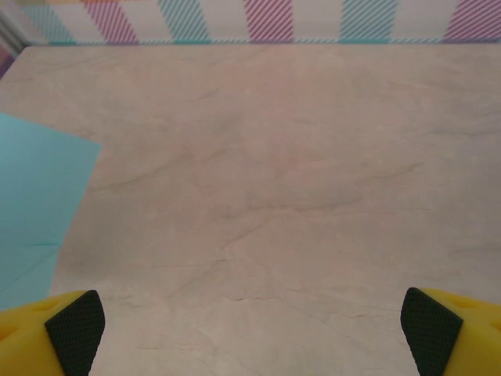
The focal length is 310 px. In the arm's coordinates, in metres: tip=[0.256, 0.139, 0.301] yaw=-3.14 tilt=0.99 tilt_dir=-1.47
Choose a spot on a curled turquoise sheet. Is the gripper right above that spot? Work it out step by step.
Curled turquoise sheet: pixel (32, 201)
Going straight down, the gripper lands at: (292, 349)
Offset right in the image ≈ -0.195 m
Offset up in the image ≈ 0.100 m
Image right, in the arm's axes = (cos(yaw), sin(yaw)) = (cos(-3.14), sin(-3.14)) = (-1.000, -0.002)
Image up, in the arm's axes = (-sin(yaw), cos(yaw)) = (0.002, -1.000)
Move = offset right × image right + offset up × image up = -0.195 × (-1.000, -0.002) + 0.100 × (0.002, -1.000) = (0.195, -0.100) m
New position = tip + move = (0.256, 0.139) + (0.195, -0.100) = (0.451, 0.039) m
Distance to move = √(0.195² + (-0.100)²) = 0.219 m
Lined up (within 0.02 m)? 0.219 ≥ 0.02, so no
